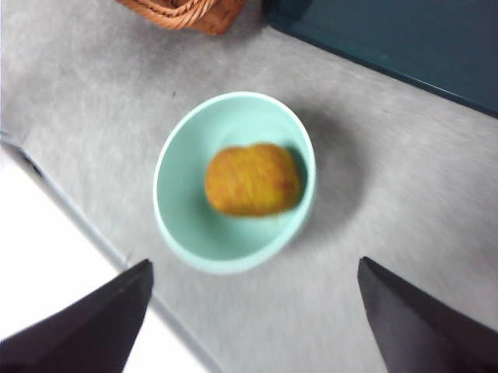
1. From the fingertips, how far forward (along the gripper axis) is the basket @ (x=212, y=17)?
22.8 cm
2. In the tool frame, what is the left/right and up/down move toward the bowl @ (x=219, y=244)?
2.7 cm left / 6.2 cm down
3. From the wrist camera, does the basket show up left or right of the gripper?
left
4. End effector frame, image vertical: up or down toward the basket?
up
